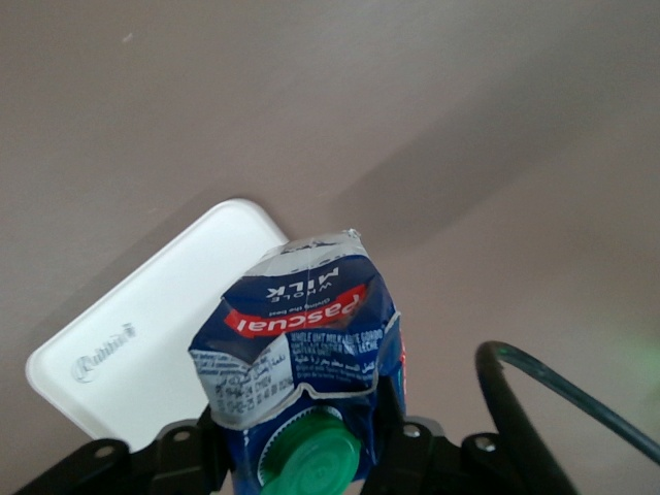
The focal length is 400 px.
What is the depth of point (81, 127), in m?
0.370
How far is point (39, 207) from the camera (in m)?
0.382
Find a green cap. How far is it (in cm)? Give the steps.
Position in the image: (312, 458)
Edge pixels: (267, 452), (359, 452)
Apparent span = 359 − 267 = 92 px
True span ≈ 2.8 cm
Depth = focal length × true span / apparent span = 400 × 2.8 / 92 = 12.2 cm
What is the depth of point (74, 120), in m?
0.367
